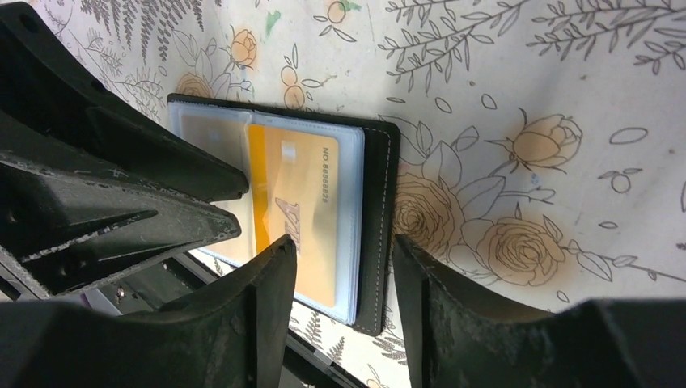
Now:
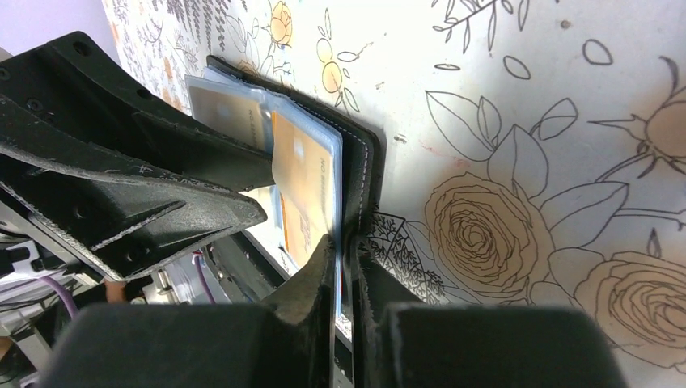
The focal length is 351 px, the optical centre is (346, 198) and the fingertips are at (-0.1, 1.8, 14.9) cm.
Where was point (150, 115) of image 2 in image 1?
[110, 113]
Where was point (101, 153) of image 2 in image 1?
[65, 150]
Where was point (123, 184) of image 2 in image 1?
[88, 187]
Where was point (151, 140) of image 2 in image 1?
[102, 139]
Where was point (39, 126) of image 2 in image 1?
out of view
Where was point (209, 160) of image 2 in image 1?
[169, 169]
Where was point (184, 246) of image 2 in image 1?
[140, 260]
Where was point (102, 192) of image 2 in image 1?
[48, 194]
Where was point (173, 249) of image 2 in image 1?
[124, 263]
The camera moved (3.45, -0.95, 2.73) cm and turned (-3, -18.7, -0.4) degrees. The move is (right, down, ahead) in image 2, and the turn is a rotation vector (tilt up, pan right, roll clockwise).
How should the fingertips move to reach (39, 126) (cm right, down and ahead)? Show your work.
Match in image 1: out of view, so can't triangulate
Depth ≈ 13.7 cm
Right of the camera ≈ -12.2 cm
Down from the camera ≈ -2.8 cm
Offset = (right, down, depth) − fingertips = (-12.2, -2.8, 13.7) − (-0.1, 1.8, 14.9) = (-12.1, -4.6, -1.2) cm
Between the fingers? no
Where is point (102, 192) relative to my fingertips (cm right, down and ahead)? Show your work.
Match in image 1: (48, 194)
Lens distortion: small
Without the rotation = (48, 194) rotated by (3, 18.7, 0.4) degrees = (207, 176)
Shift in x = 207 − 102 = 105 px
Pixels from centre = 207 − 346 = -139 px
Depth = (focal length × move right − pixels from centre × move ahead) / shift = (351 × 3.45 − (-139) × 2.73) / 105 = (1210.95 − (-379.47)) / 105 = 1590.42 / 105 = 15.1 cm
Right of the camera = (x − centre x) × depth / focal length = (102 − 346) × 15.1 / 351 = -10.5 cm
Down from the camera = (y − centre y) × depth / focal length = (192 − 198) × 15.1 / 351 = -0.3 cm
Offset = (right, down, depth) − fingertips = (-10.5, -0.3, 15.1) − (-0.1, 1.8, 14.9) = (-10.4, -2.1, 0.2) cm
Between the fingers? no
